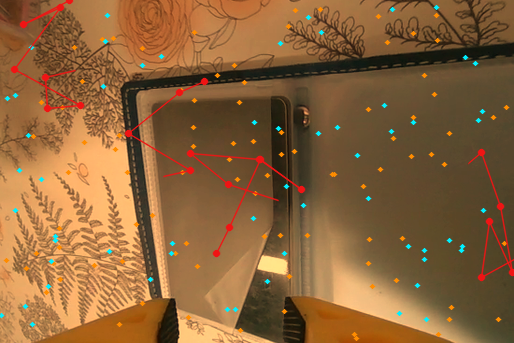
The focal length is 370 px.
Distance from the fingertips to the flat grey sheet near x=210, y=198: 5 cm.
